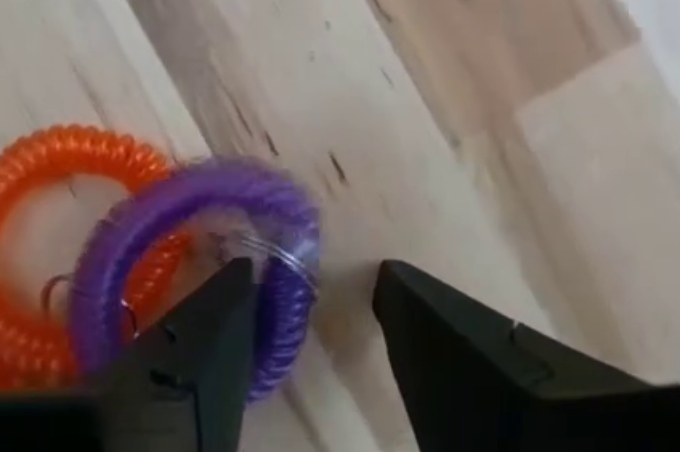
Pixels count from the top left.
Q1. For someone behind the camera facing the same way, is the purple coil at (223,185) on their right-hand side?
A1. No

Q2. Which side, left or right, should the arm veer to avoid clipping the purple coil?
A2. Right

